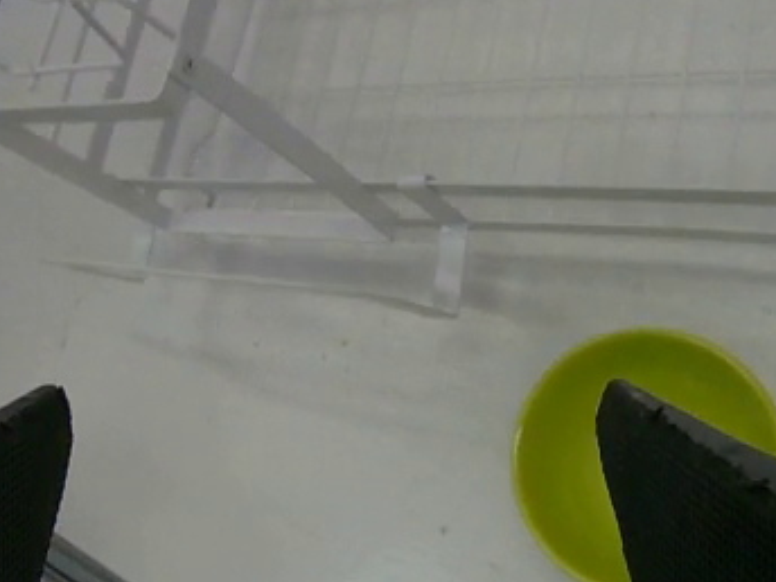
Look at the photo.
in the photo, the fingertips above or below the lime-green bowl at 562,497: above
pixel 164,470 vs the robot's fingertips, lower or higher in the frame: lower
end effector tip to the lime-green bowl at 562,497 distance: 27.7 cm
